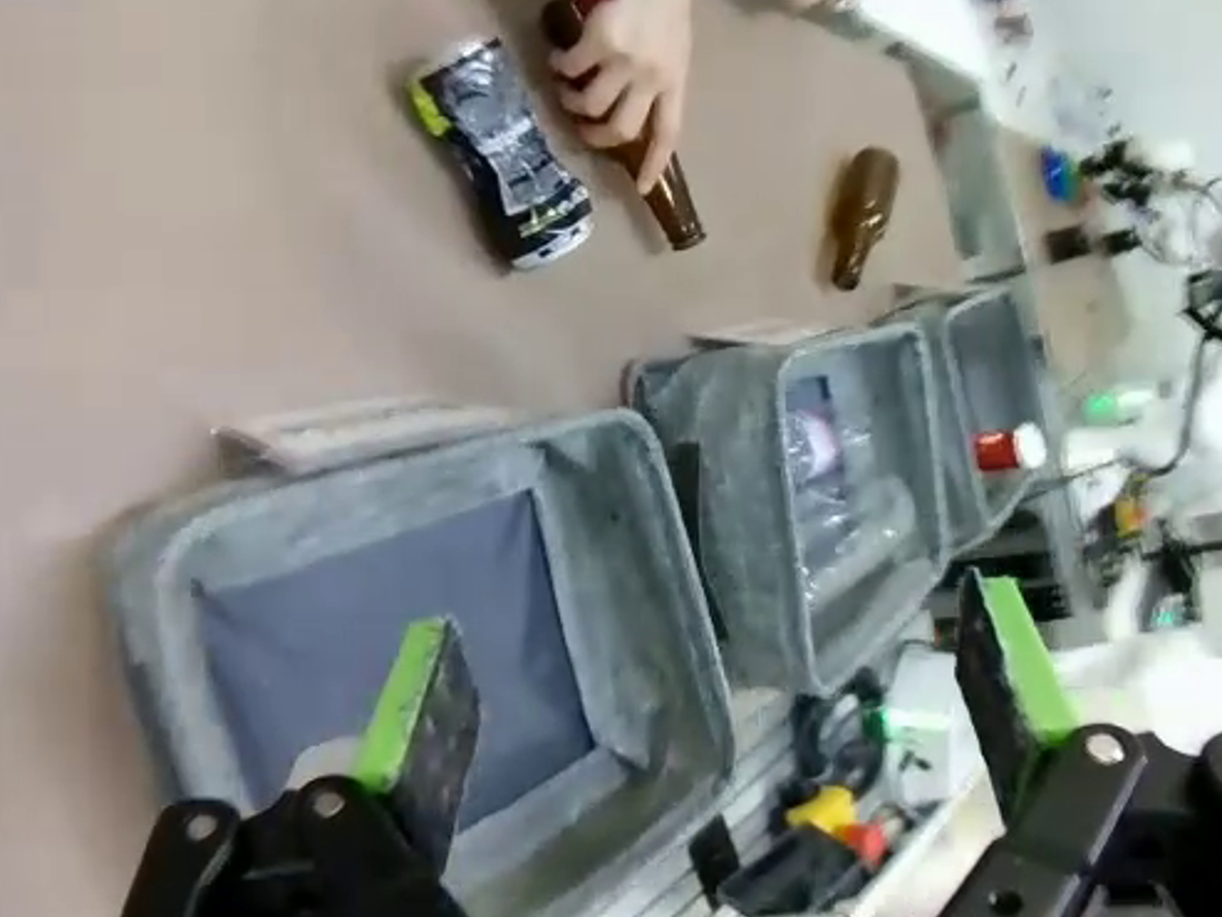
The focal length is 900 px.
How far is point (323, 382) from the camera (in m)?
0.411
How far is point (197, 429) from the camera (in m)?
0.356
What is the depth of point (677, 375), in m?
0.567
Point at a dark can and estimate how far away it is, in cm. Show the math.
Pixel: (506, 152)
Endpoints: (444, 52), (558, 255)
Apparent size = √((558 - 444)² + (255 - 52)²) = 233 px
Actual size ≈ 12.9 cm
Distance from the camera = focal length · actual size / apparent size = 900 · 12.9 / 233 = 49.8 cm
